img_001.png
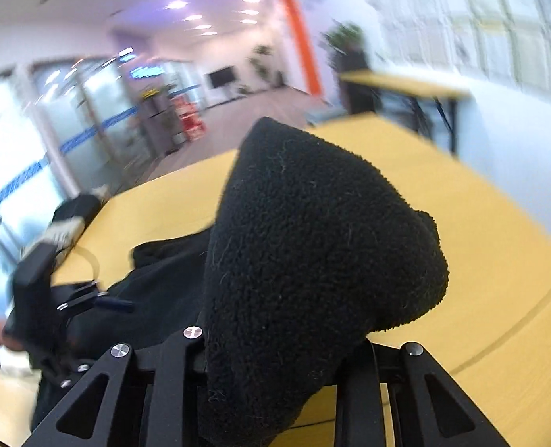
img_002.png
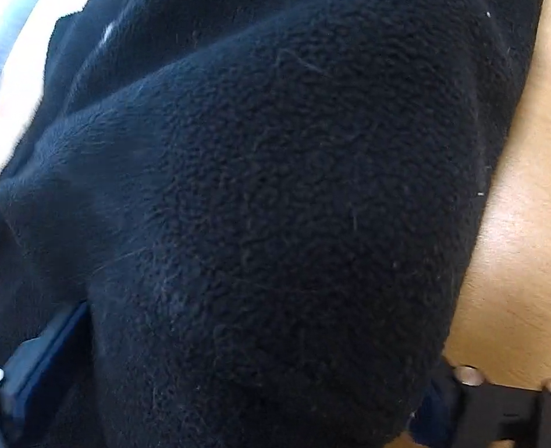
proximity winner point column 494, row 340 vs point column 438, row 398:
Point column 438, row 398.
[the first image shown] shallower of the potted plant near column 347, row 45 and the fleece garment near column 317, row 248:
The fleece garment.
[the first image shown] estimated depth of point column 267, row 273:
0.065 m.
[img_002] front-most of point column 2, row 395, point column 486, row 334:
Point column 2, row 395.
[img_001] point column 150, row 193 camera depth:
0.778 m.
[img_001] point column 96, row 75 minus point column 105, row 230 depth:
1.719 m.
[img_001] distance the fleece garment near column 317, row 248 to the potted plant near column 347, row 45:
2.597 m.
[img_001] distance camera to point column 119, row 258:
0.507 m.
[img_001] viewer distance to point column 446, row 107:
1.121 m.
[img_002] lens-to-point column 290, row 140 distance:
0.074 m.
